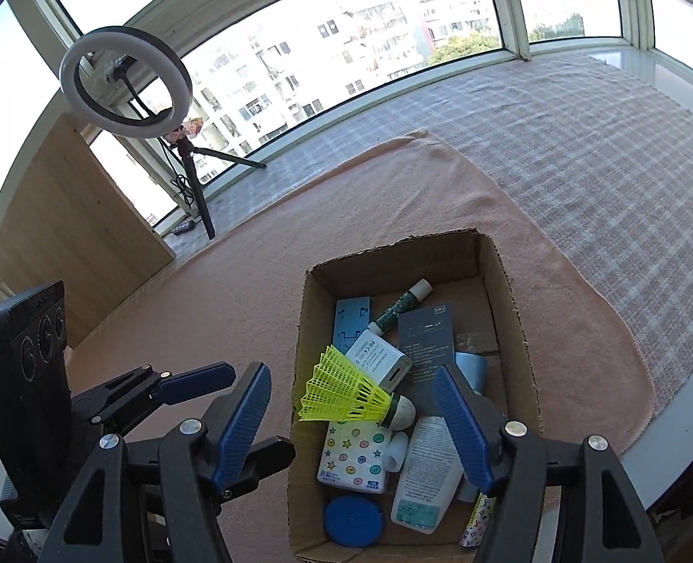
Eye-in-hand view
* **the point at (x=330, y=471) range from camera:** 20.1 cm
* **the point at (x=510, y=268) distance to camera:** 27.1 cm
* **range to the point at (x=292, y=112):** 58.8 cm
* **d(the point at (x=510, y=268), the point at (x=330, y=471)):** 25.0 cm
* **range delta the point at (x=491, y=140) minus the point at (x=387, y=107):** -17.0 cm
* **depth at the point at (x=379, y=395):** 20.5 cm
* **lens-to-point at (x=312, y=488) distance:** 20.0 cm
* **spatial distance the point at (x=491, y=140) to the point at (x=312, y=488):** 49.3 cm
